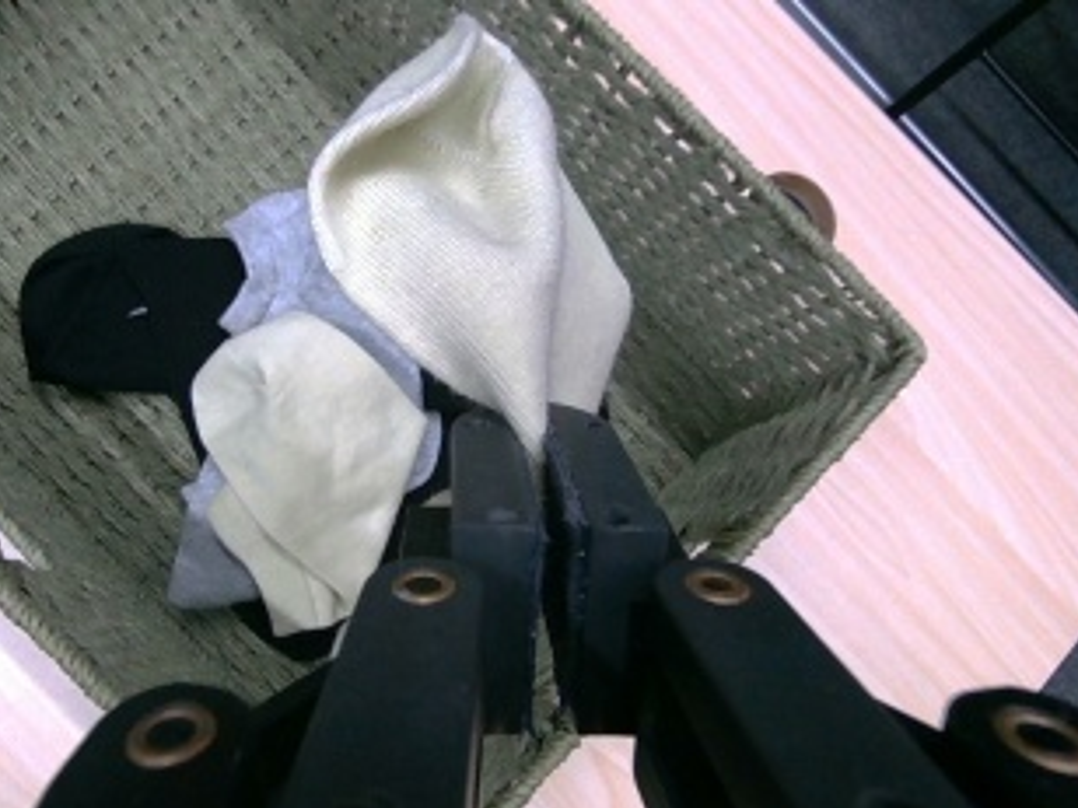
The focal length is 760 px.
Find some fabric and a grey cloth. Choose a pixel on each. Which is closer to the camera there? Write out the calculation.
Fabric: at (460, 243), depth ≈ 11.7 cm
Grey cloth: at (292, 285), depth ≈ 31.9 cm
Depths: 11.7 < 31.9
Closer to the camera: fabric
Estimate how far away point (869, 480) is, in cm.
37.2
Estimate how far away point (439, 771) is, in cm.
5.2
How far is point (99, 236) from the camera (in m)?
0.323
